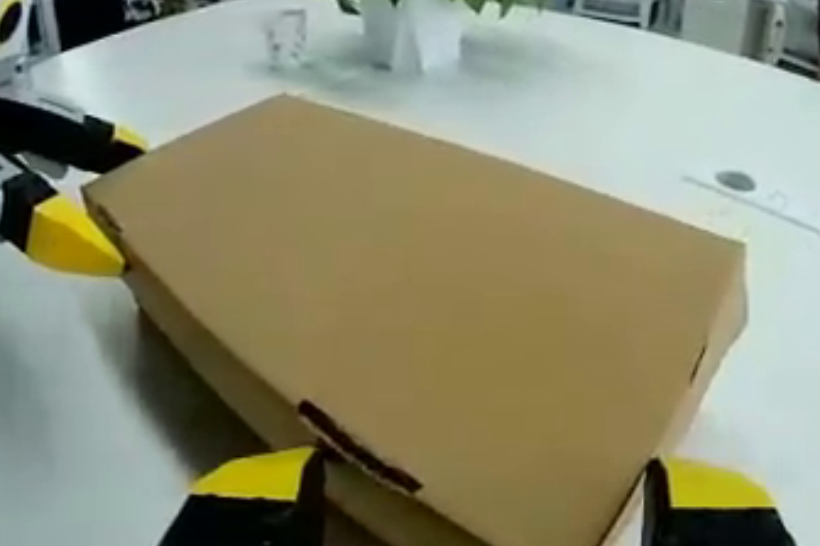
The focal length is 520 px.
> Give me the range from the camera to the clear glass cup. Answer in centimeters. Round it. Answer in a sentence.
The estimated depth of the clear glass cup from the camera is 68cm.
